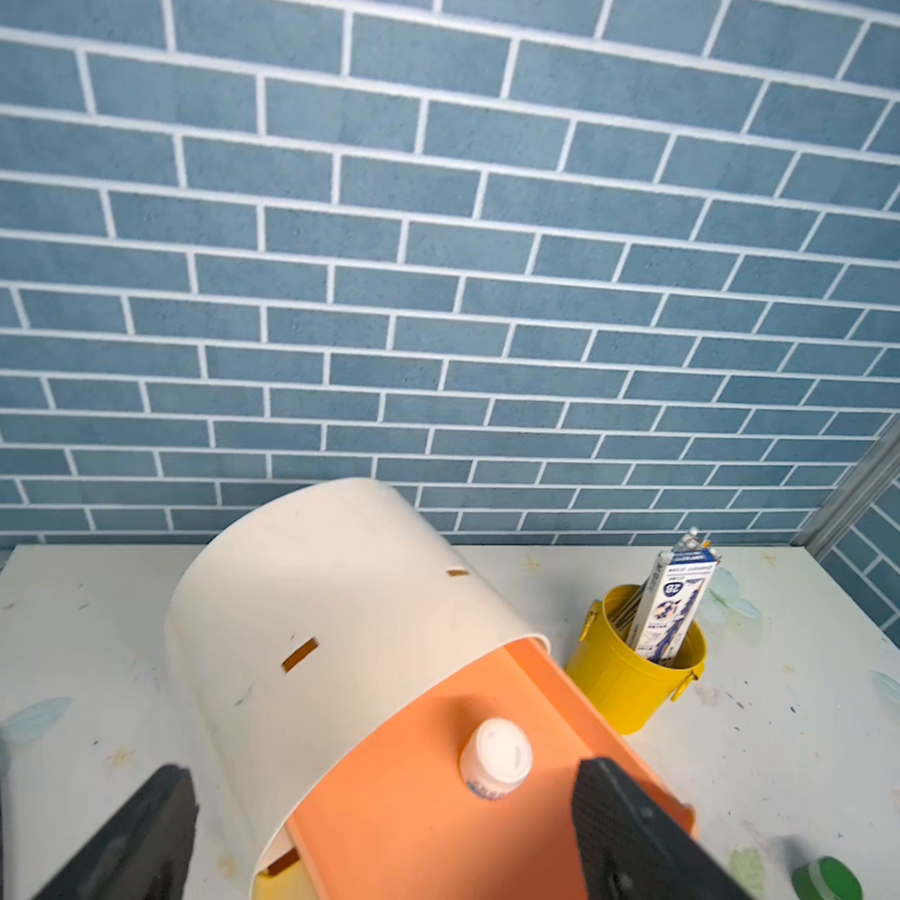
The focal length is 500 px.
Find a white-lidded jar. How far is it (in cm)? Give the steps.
Location: (499, 748)
Opposite edges: (468, 786), (523, 731)
Size in pixels = sqrt((523 - 468)^2 + (786 - 731)^2) = 78 px
Physical size: about 4.2 cm
Distance = focal length * physical size / size in pixels = 500 * 4.2 / 78 = 26.9 cm
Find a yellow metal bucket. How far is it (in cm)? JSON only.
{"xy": [628, 685], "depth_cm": 47.9}
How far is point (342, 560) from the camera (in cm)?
31.9
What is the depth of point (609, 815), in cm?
7.8
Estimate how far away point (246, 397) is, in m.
0.544
